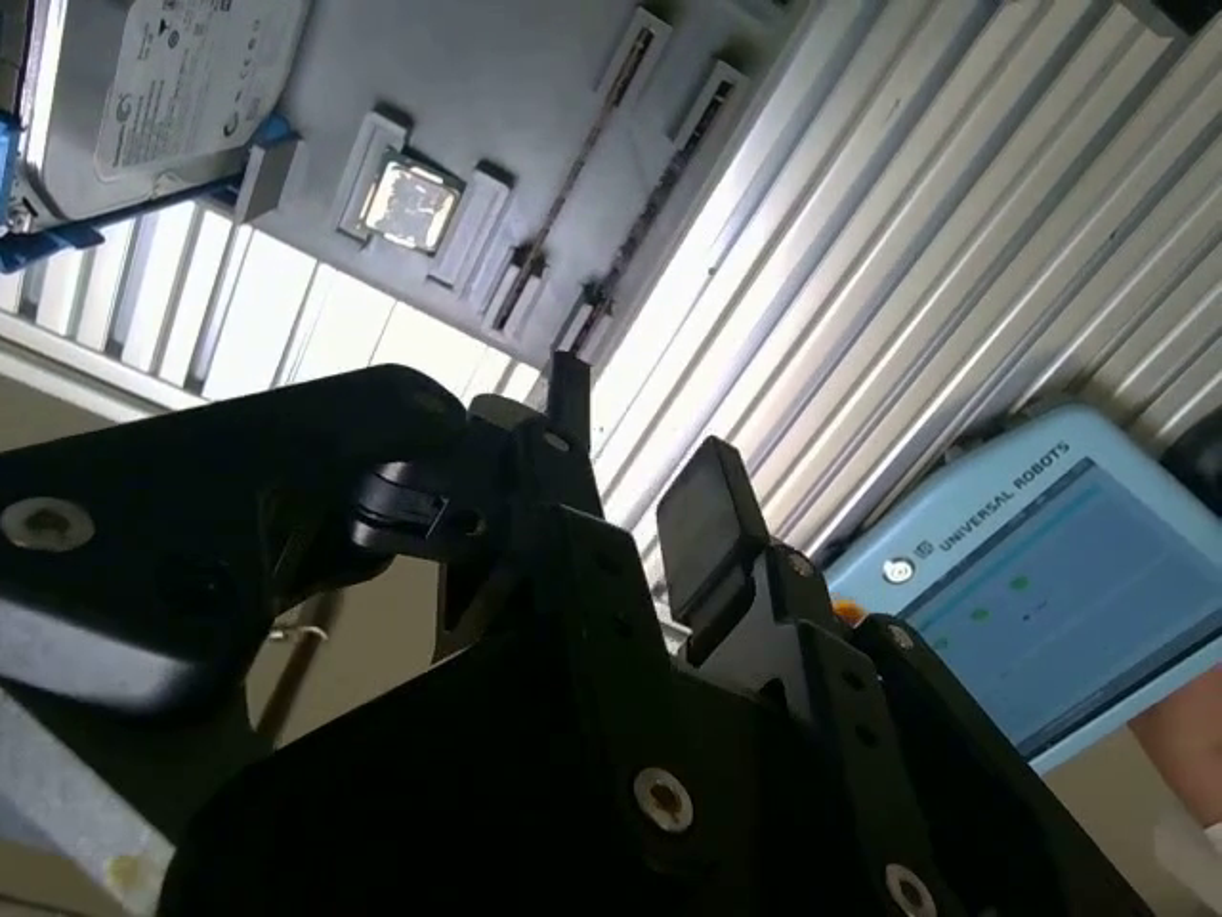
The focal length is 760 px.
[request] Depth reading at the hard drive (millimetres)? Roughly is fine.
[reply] 214 millimetres from the camera.
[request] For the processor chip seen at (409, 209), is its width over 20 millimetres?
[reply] yes
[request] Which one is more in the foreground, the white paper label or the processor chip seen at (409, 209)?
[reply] The white paper label, it seems.
